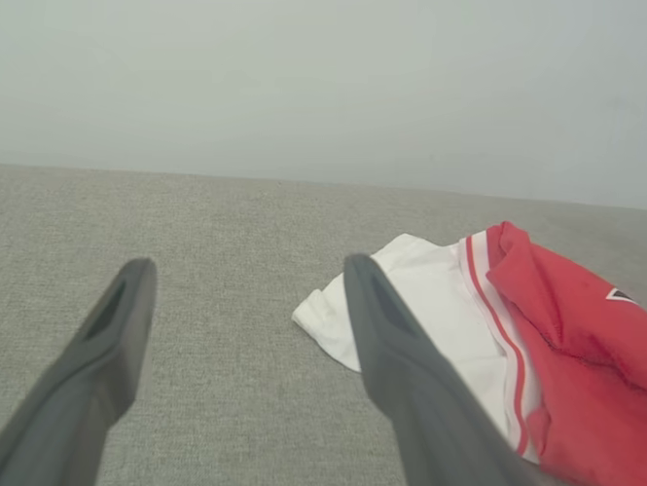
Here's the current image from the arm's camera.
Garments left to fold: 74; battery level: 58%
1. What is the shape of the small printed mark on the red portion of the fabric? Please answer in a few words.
Roughly triangular
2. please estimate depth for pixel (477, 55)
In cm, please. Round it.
60 cm
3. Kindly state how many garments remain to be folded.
There are 74 garments left to fold.
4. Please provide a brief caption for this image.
Gripper approaching a crumpled garment
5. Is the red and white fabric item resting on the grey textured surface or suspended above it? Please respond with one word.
Resting
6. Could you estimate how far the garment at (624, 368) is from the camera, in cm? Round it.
24 cm
